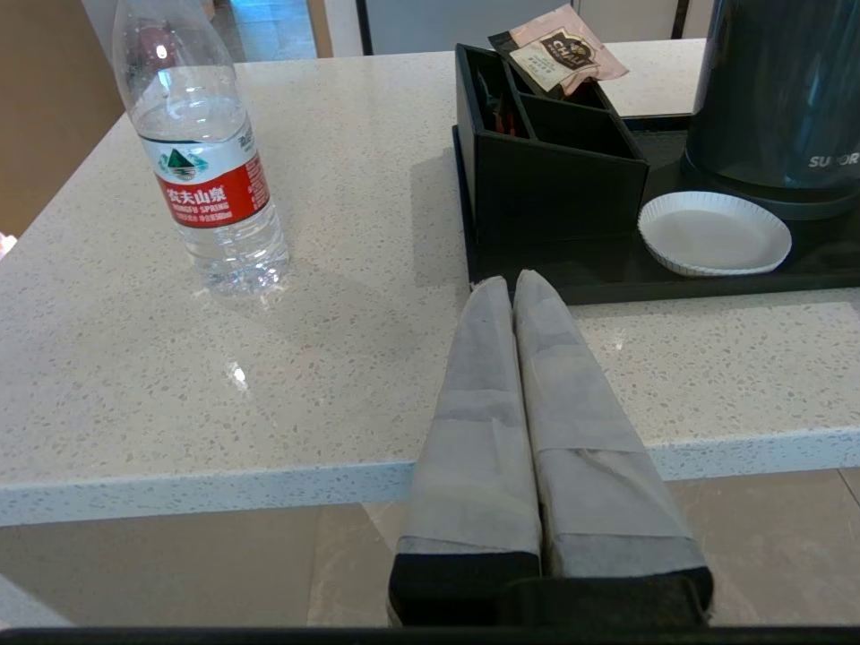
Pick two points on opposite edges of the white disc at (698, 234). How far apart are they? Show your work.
Real size ≈ 10.2 cm
Edge pixels: (640, 234), (790, 234)
Size in pixels = 790 − 640 = 150 px
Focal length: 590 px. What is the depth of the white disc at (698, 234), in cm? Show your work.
Depth = focal length × real size / size in pixels = 590 × 10.2 / 150 = 40.1 cm
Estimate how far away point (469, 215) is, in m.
0.450
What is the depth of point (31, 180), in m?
2.061
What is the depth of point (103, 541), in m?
0.473
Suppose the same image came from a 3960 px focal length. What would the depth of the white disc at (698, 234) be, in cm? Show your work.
Depth = focal length × real size / size in pixels = 3960 × 10.2 / 150 = 269.3 cm
